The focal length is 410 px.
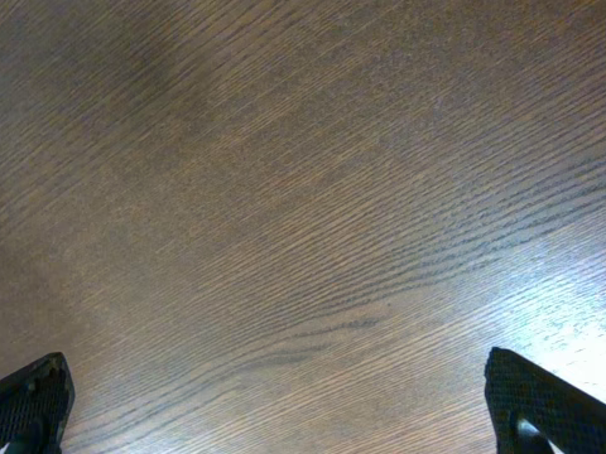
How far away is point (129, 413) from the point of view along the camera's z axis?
0.278 m

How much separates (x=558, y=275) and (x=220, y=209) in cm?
19.8

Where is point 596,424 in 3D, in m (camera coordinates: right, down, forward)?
(0.046, 0.031, 0.068)

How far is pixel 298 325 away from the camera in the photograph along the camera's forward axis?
10.15 inches

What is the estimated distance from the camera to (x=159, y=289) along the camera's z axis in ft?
0.851

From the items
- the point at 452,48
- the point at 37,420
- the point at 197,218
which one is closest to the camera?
the point at 37,420

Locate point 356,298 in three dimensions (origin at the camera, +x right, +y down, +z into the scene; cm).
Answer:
(3.2, 4.3, 25.2)

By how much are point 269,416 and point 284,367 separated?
0.124 feet

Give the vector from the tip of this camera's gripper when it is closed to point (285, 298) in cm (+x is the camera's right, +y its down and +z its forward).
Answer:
(-0.3, 1.0, 16.0)

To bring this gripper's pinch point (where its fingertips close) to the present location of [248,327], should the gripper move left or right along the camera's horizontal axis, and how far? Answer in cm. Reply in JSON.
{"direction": "left", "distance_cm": 2.7}

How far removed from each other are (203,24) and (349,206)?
133 millimetres

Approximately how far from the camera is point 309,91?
0.232 m

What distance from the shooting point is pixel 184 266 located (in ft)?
0.839

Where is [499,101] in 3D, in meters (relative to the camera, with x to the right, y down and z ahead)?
(0.104, -0.067, 0.227)

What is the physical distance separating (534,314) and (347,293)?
0.350 ft

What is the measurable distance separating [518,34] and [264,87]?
0.444 ft

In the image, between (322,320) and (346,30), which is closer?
(346,30)

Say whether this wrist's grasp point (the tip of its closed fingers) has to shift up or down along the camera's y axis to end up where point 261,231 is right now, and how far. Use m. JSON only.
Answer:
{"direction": "up", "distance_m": 0.032}

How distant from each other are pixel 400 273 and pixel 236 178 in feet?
0.368

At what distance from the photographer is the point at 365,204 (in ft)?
0.792

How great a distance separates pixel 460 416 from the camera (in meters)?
0.261

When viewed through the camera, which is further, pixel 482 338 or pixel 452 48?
pixel 482 338

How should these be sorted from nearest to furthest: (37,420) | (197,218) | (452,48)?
(37,420), (452,48), (197,218)

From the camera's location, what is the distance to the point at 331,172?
0.239m

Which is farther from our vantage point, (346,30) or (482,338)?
(482,338)

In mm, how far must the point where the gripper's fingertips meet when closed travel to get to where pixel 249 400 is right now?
195

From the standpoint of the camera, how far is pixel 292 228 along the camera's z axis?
0.247 metres
